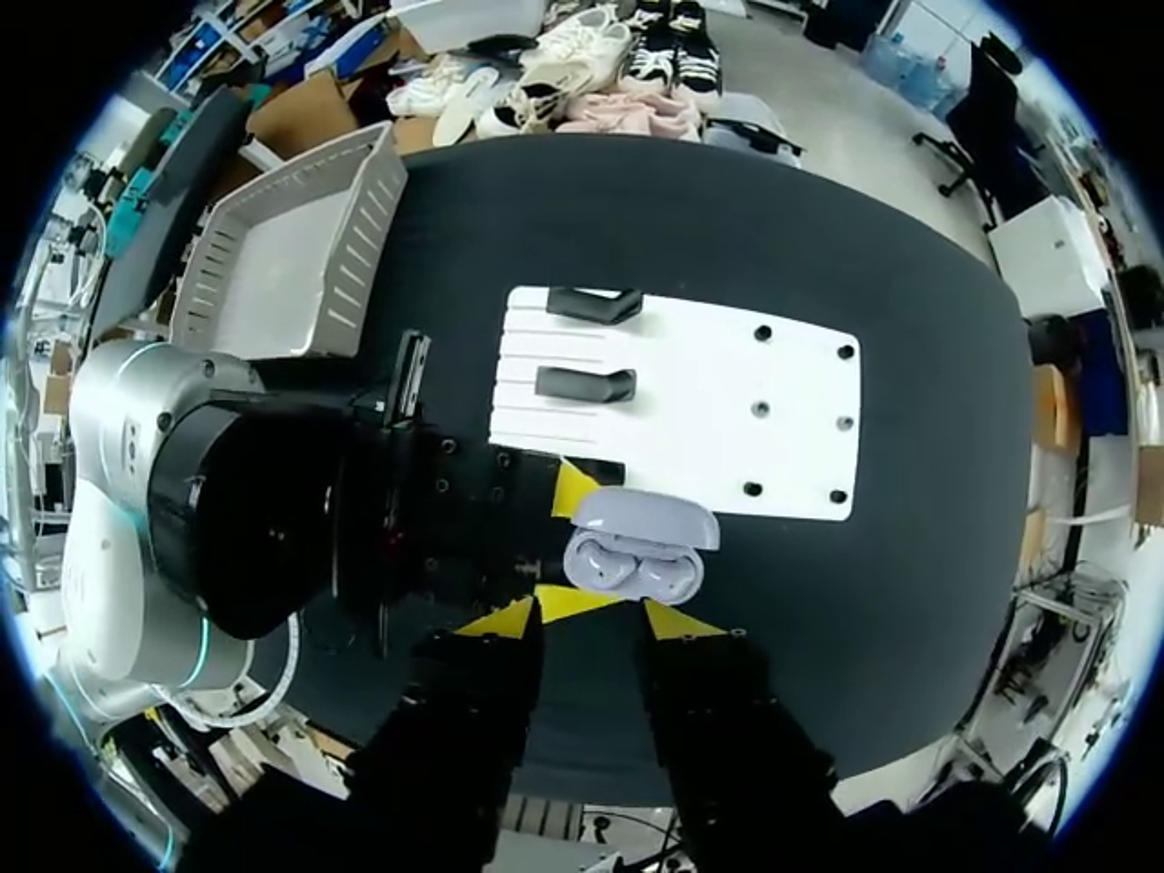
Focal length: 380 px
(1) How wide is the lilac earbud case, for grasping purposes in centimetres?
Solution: I'd estimate 4.6 centimetres.
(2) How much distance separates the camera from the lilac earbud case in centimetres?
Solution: It's about 12.8 centimetres away.
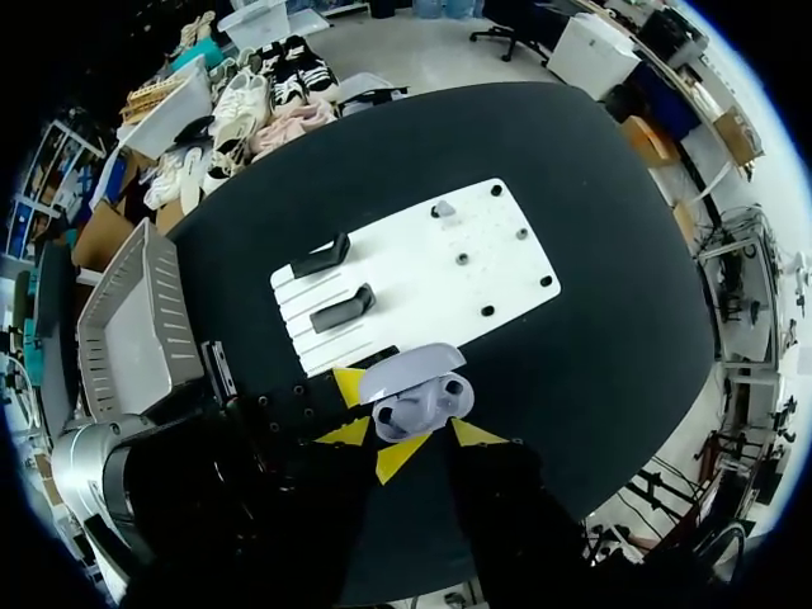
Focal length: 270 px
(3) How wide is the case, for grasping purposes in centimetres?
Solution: I'd estimate 4.2 centimetres.
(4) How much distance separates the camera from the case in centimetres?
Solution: It's about 10.3 centimetres away.
